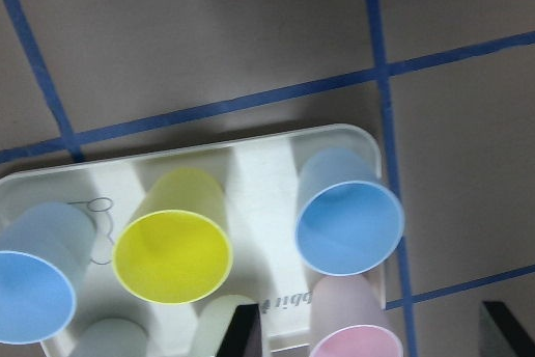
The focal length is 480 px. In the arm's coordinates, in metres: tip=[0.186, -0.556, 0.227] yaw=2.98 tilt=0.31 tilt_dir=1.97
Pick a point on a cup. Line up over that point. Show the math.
Cup: pixel (173, 251)
Spot straight below the gripper: (296, 115)
Error right in the image ≈ -0.097 m
Error up in the image ≈ -0.078 m
Image right, in the arm's axes = (cos(yaw), sin(yaw)) = (cos(2.98), sin(2.98)) = (-0.987, 0.161)
Image up, in the arm's axes = (-sin(yaw), cos(yaw)) = (-0.161, -0.987)
Move = error right × image right + error up × image up = -0.097 × (-0.987, 0.161) + (-0.078) × (-0.161, -0.987) = (0.108, 0.061) m
Target = tip + move = (0.186, -0.556) + (0.108, 0.061) = (0.294, -0.495) m
Distance to move = √(0.108² + 0.061²) = 0.124 m
Lined up to begin with (within 0.02 m)? 0.124 ≥ 0.02, so no
